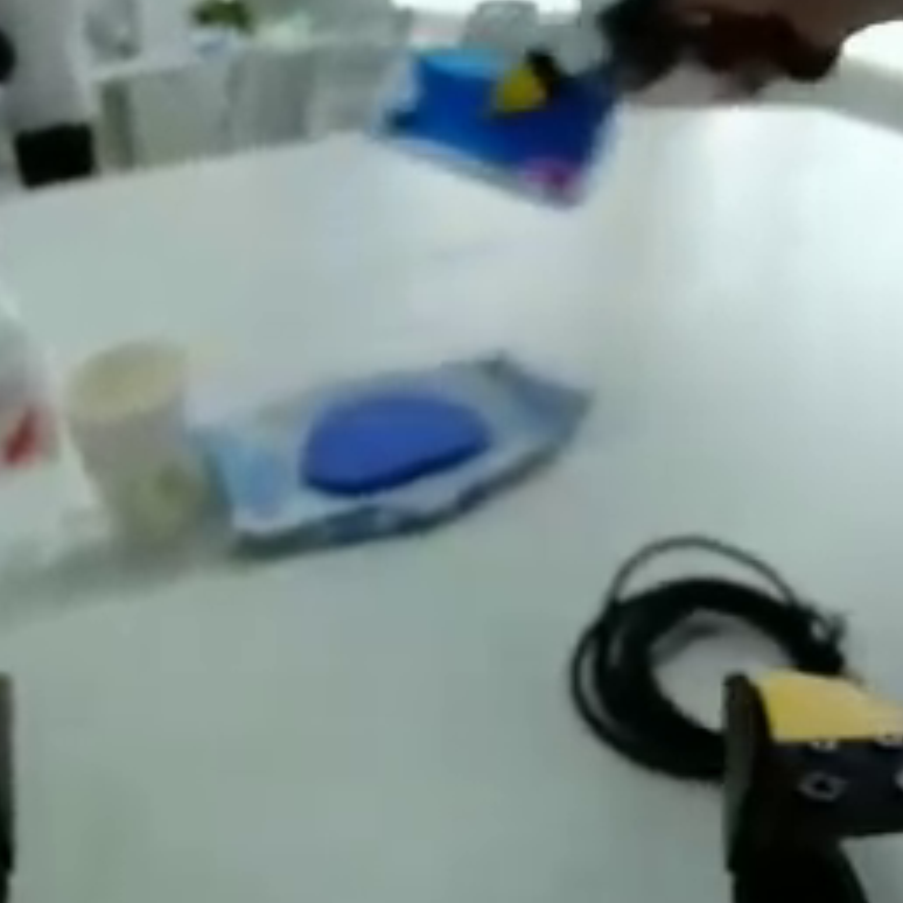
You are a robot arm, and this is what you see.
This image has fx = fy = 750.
If I stand where the camera is, which way do I move my hand to go from the blue tissue pack at (449, 435) to the white cup at (124, 393), left or right? Answer: left
Does the blue tissue pack at (449, 435) need a smaller clear spot on the shelf than the white cup at (124, 393) before the robot sets it down? Answer: no
A tally swapped the sizes of the two items. Which item, the white cup at (124, 393) or the blue tissue pack at (449, 435), did it record as the small one? Answer: the blue tissue pack
With the origin at the blue tissue pack at (449, 435) and x increasing to the right in the image, is the white cup at (124, 393)'s x coordinate negative or positive? Answer: negative
